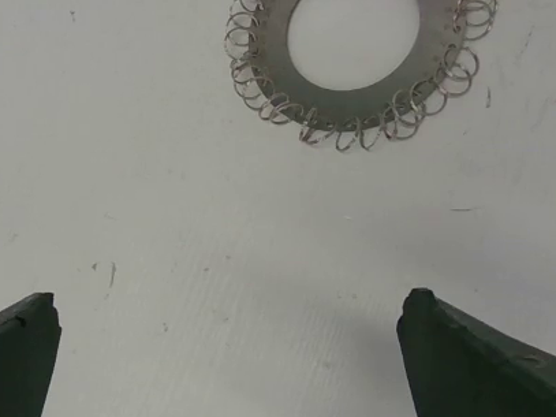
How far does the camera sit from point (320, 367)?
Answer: From the viewpoint of this photo, point (320, 367) is 34.8 centimetres away.
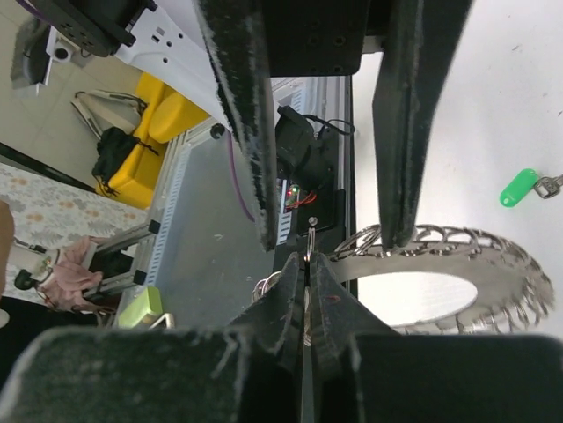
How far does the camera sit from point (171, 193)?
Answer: From the viewpoint of this photo, point (171, 193) is 96.0 centimetres away.
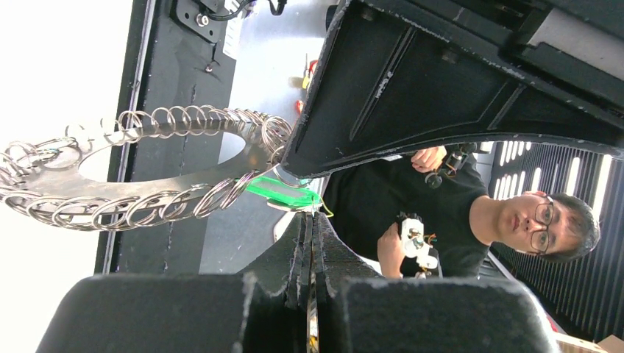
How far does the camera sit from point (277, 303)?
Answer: From the viewpoint of this photo, point (277, 303) is 4.3 centimetres away.
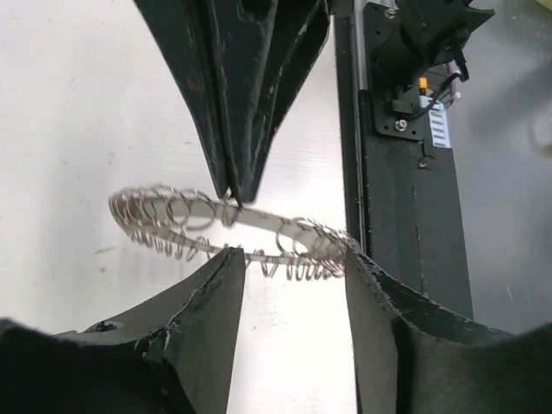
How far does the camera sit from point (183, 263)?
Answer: From the viewpoint of this photo, point (183, 263) is 34.4 centimetres away.
